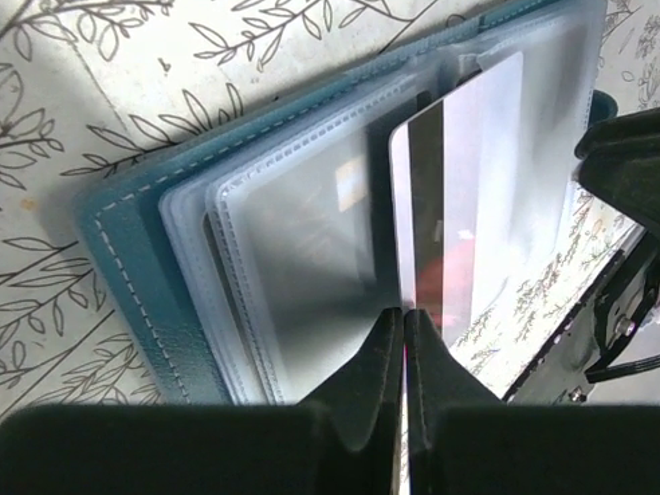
Compute the norm of the vector from the card at pixel (470,181) to point (590,358).
1. 47.0 centimeters 2. 87.5 centimeters 3. 25.2 centimeters
-> 3.
In this picture, how far from the camera is the card at pixel (470,181)?
1. 14.6 centimeters 2. 22.5 centimeters
-> 1.
Tell me the distance from the camera to point (160,27).
1. 14.2 centimeters 2. 9.4 centimeters 3. 6.3 centimeters
-> 2.
Relative to point (254,148), how far back does point (590,358) sit?
1. 13.8 centimeters 2. 40.9 centimeters 3. 23.8 centimeters
-> 3.
Distance of point (112,23) relative to point (598,227)?
1. 24.1 centimeters 2. 7.2 centimeters 3. 4.0 centimeters 4. 13.2 centimeters
-> 1.
How far back from the lens is point (112,23)?
1. 9.0 centimeters 2. 5.3 centimeters
-> 1.
farther from camera: point (574,254) than point (145,69)?
1. Yes 2. No
-> 1.
